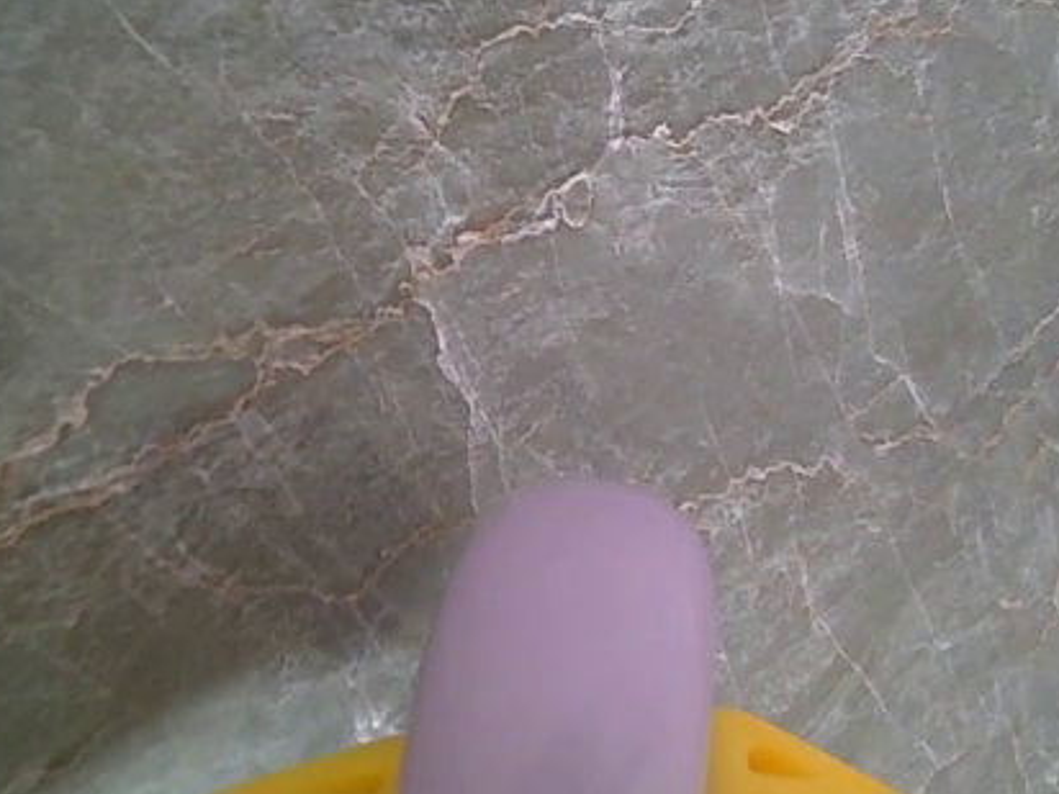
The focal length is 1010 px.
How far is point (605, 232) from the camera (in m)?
0.127
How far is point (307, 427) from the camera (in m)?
0.108
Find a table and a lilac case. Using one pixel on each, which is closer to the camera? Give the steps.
Table: at (880, 176), depth ≈ 15.4 cm
Lilac case: at (559, 687), depth ≈ 6.1 cm
Comparison: 6.1 < 15.4
Answer: lilac case
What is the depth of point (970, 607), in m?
0.179
